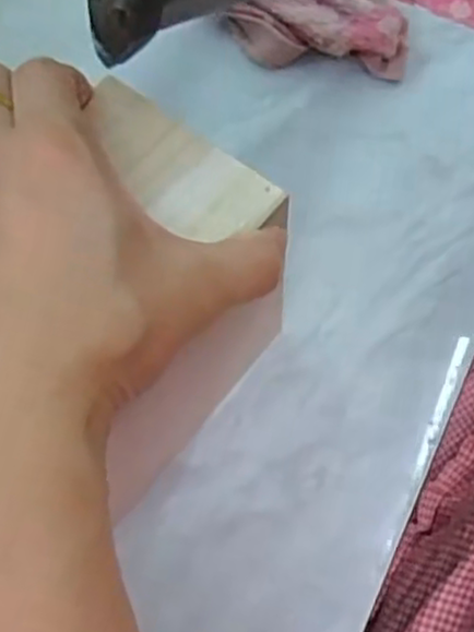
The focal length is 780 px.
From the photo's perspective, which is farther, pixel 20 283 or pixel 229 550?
pixel 229 550

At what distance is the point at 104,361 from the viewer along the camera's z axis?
221 millimetres

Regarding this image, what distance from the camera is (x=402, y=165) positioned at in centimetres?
44.7

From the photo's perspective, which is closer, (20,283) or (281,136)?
(20,283)

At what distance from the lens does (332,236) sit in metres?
0.426

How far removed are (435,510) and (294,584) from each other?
13.7 centimetres

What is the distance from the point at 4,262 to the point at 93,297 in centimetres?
2.8

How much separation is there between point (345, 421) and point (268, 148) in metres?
0.167

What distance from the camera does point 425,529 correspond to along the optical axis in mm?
452

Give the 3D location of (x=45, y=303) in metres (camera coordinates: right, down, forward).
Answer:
(-0.052, -0.003, 0.220)

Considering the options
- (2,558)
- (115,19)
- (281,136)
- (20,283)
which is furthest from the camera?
(281,136)

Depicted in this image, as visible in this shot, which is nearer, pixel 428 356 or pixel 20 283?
pixel 20 283

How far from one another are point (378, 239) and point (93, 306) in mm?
237

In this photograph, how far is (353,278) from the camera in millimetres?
415

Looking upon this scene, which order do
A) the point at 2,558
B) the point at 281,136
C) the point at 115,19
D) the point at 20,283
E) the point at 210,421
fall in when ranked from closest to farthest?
the point at 2,558 → the point at 20,283 → the point at 115,19 → the point at 210,421 → the point at 281,136

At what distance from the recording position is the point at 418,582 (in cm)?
40.9

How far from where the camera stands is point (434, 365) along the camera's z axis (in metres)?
0.394

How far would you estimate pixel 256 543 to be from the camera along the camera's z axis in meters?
0.358

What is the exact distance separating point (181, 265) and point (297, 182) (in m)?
0.205

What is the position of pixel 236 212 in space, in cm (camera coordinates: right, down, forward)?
(0.0, -3.8, 28.8)

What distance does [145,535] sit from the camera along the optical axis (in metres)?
0.358

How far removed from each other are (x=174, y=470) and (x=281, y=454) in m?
0.051

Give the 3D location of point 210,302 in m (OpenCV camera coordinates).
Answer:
(-0.008, -0.004, 0.249)
